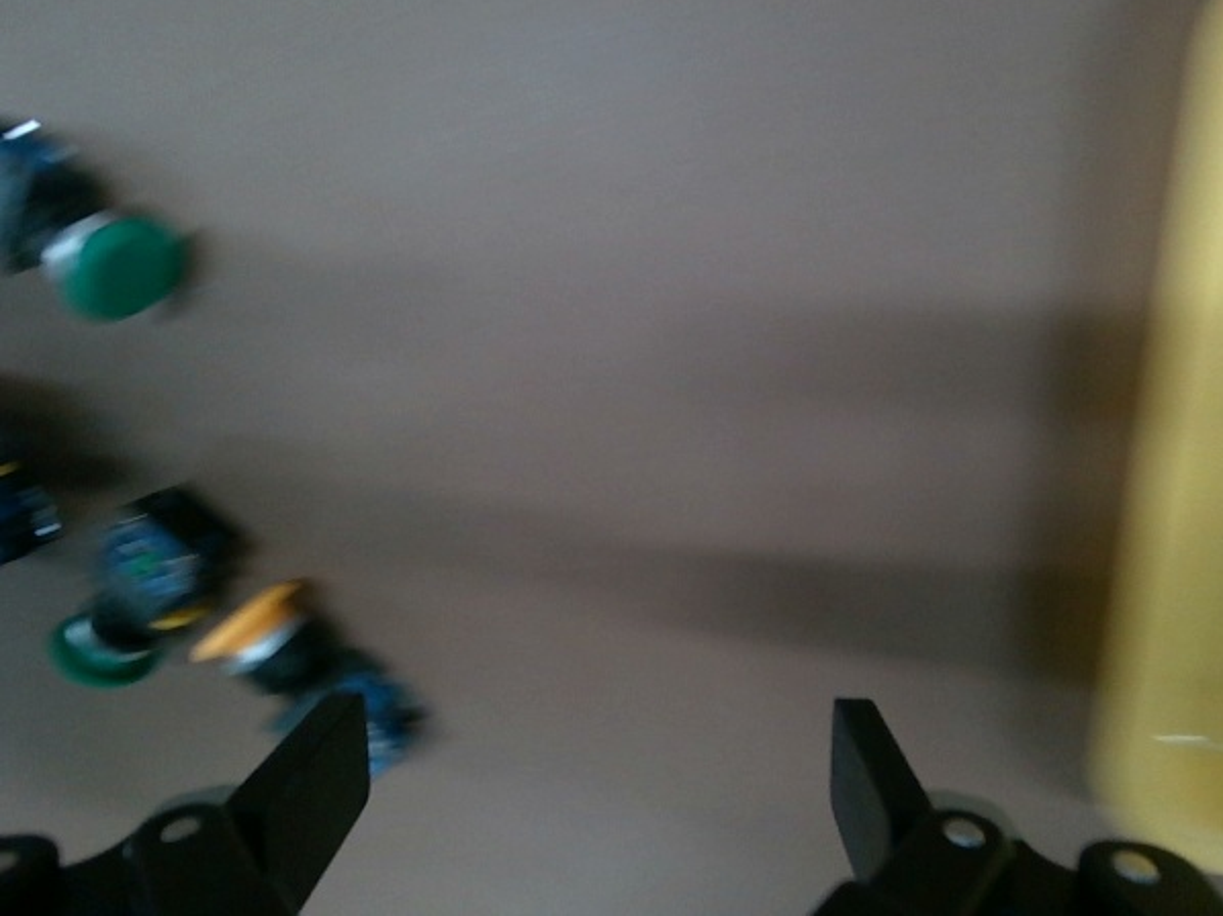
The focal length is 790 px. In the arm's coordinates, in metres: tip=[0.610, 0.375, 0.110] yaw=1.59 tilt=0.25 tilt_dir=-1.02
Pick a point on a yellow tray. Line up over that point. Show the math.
Yellow tray: at (1201, 743)
Where the gripper would land: (694, 526)
Offset right in the image ≈ 0.164 m
Offset up in the image ≈ -0.061 m
Image right, in the arm's axes = (cos(yaw), sin(yaw)) = (cos(1.59), sin(1.59)) = (-0.019, 1.000)
Image up, in the arm's axes = (-sin(yaw), cos(yaw)) = (-1.000, -0.019)
Move = offset right · image right + offset up · image up = 0.164 · (-0.019, 1.000) + (-0.061) · (-1.000, -0.019) = (0.058, 0.165) m
New position = tip + move = (0.610, 0.375) + (0.058, 0.165) = (0.668, 0.540) m
Distance to move = √(0.058² + 0.165²) = 0.175 m
Lined up already (within 0.02 m)? 0.175 ≥ 0.02, so no
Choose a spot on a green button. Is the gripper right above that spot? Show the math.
Green button: at (129, 262)
Where the gripper would land: (694, 526)
Offset right in the image ≈ -0.189 m
Offset up in the image ≈ 0.091 m
Image right, in the arm's axes = (cos(yaw), sin(yaw)) = (cos(1.59), sin(1.59)) = (-0.019, 1.000)
Image up, in the arm's axes = (-sin(yaw), cos(yaw)) = (-1.000, -0.019)
Move = offset right · image right + offset up · image up = -0.189 · (-0.019, 1.000) + 0.091 · (-1.000, -0.019) = (-0.087, -0.191) m
New position = tip + move = (0.610, 0.375) + (-0.087, -0.191) = (0.523, 0.184) m
Distance to move = √((-0.087)² + (-0.191)²) = 0.210 m
Lined up (within 0.02 m)? 0.210 ≥ 0.02, so no
